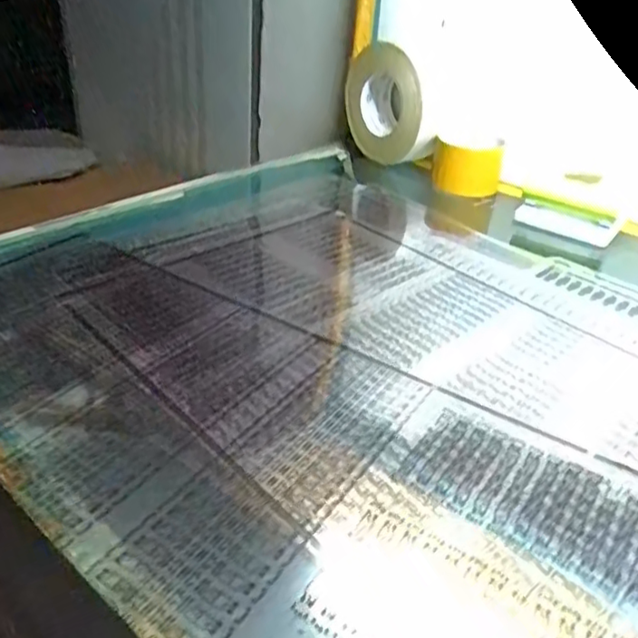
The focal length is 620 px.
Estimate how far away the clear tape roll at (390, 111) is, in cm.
75.6
